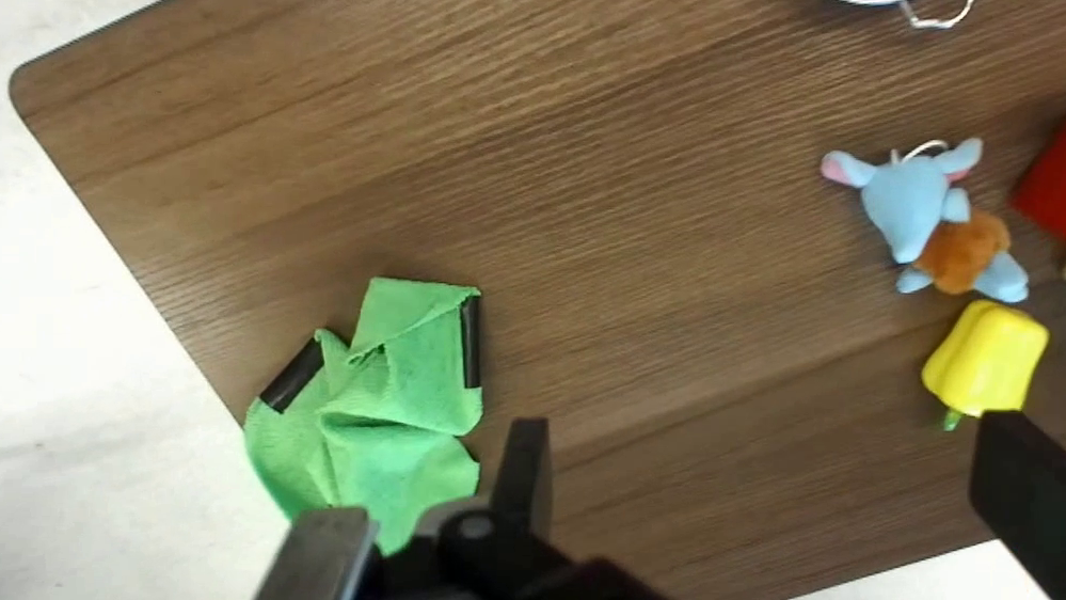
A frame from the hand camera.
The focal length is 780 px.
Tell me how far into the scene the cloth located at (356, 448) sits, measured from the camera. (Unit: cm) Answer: 41.3 centimetres, roughly.
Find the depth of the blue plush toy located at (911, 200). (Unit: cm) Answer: 35.5 centimetres.
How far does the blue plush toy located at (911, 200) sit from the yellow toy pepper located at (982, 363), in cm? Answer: The distance is about 9.6 centimetres.
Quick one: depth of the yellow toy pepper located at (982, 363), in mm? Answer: Its depth is about 392 millimetres.
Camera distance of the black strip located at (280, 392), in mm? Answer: I'd estimate 431 millimetres.
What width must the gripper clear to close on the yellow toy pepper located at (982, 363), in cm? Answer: Around 4.9 centimetres across.
